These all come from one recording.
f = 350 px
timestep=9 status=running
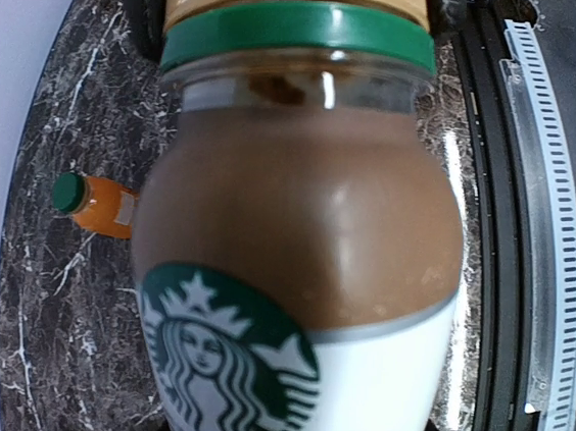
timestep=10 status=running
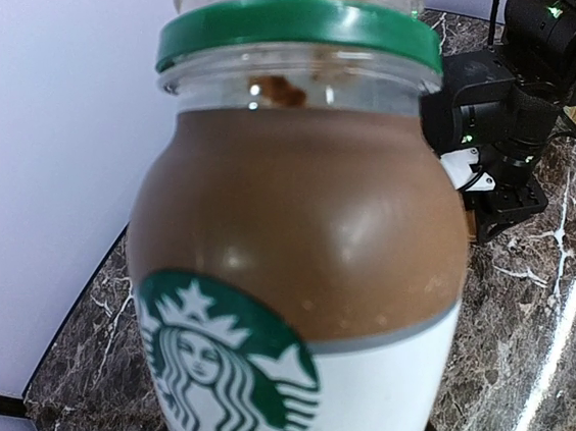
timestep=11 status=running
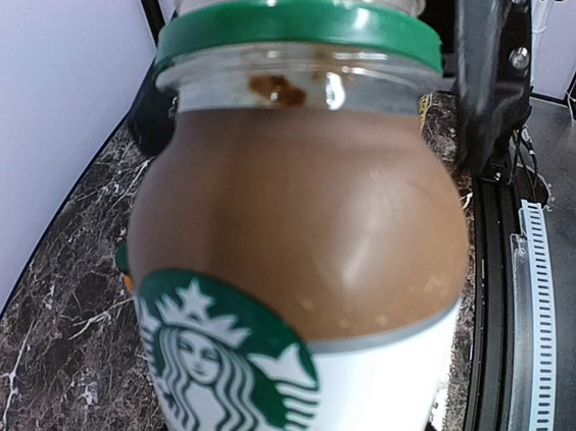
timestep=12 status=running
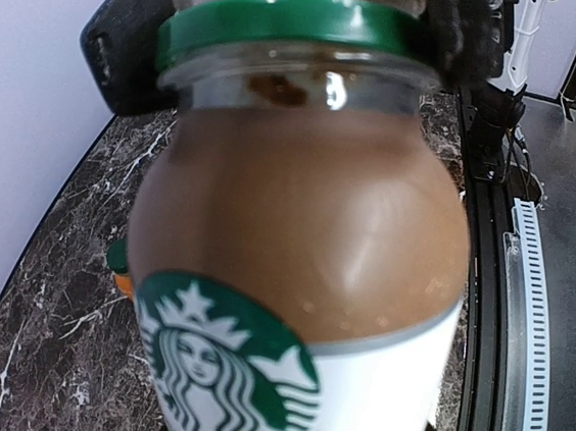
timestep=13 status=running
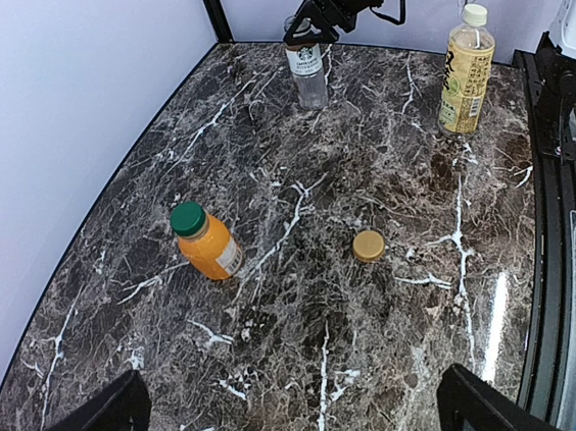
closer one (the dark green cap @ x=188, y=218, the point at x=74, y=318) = The dark green cap @ x=188, y=218.
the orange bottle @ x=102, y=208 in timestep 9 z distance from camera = 327mm.
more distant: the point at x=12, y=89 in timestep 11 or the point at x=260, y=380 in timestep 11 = The point at x=12, y=89 in timestep 11.
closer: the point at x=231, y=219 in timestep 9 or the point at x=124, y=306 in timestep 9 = The point at x=231, y=219 in timestep 9.
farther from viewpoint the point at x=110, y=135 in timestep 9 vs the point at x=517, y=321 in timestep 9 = The point at x=110, y=135 in timestep 9.
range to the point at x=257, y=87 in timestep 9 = 48mm.
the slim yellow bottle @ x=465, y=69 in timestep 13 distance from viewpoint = 382mm.
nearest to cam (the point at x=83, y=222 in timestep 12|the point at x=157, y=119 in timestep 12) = The point at x=83, y=222 in timestep 12.
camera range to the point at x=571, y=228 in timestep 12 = 442mm.
